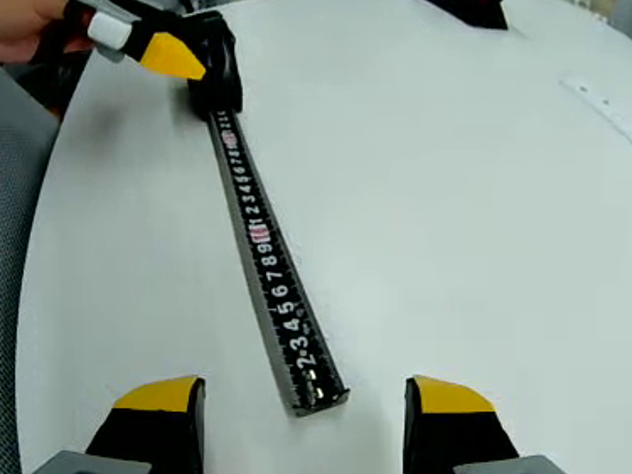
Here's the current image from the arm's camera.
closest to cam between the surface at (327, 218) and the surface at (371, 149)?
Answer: the surface at (327, 218)
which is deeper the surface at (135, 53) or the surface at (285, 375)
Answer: the surface at (135, 53)
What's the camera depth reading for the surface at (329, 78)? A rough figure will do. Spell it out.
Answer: thirty-three centimetres
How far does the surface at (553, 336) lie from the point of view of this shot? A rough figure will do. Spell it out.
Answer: seventeen centimetres
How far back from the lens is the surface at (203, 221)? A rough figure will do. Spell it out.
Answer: twenty-three centimetres
